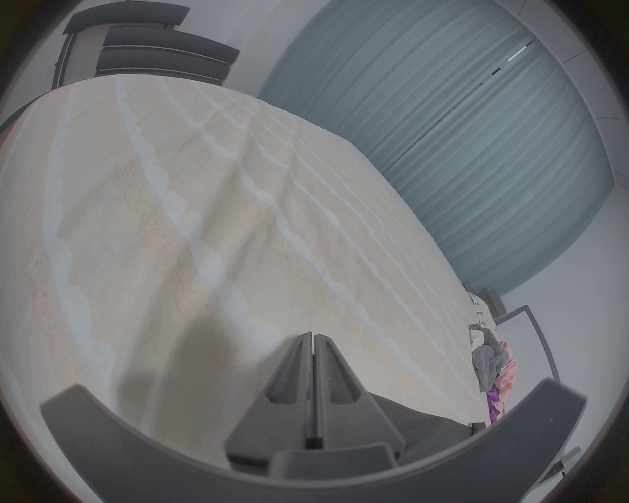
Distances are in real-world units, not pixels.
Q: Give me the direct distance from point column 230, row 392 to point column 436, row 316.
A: 0.37 m.
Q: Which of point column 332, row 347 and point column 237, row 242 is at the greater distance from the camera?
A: Point column 237, row 242.
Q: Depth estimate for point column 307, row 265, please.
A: 0.14 m.
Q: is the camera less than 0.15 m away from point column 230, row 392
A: Yep.
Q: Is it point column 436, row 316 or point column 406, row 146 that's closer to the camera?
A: Point column 436, row 316.
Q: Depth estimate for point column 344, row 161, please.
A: 0.49 m.
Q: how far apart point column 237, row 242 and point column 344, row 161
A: 0.49 m.
